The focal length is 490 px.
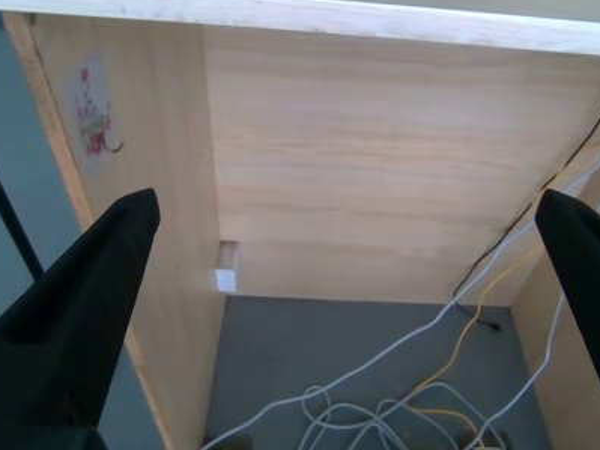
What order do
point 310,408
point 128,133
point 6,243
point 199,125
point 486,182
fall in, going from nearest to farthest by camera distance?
point 128,133, point 199,125, point 486,182, point 310,408, point 6,243

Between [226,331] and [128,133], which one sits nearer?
[128,133]

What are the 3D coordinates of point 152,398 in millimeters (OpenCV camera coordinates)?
(-182, 216, 637)

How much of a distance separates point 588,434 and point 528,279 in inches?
14.14

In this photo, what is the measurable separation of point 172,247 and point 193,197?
141 mm

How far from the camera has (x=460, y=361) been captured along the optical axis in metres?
1.193

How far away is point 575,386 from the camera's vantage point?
101.4cm

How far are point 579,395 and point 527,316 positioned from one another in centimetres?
23.6

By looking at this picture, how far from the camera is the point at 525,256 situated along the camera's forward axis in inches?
45.08

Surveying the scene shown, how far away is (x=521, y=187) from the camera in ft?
3.306

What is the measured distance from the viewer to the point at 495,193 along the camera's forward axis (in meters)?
1.019

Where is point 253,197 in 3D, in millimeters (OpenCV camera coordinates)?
(-92, -54, 1036)

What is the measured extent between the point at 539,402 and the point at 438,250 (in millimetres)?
416

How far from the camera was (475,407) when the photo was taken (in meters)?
1.130

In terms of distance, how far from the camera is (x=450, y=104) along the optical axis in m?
0.874

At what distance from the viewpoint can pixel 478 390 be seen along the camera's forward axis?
45.37 inches

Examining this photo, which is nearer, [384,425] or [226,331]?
[384,425]

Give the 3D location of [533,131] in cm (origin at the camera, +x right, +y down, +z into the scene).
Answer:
(42.9, -17.0, 91.1)

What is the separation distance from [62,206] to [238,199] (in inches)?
23.43

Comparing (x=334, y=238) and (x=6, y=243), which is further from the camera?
(x=6, y=243)

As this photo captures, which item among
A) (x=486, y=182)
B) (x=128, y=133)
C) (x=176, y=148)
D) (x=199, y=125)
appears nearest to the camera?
(x=128, y=133)

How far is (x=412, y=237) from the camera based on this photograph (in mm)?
1117

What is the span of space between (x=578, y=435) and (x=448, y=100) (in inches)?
28.51
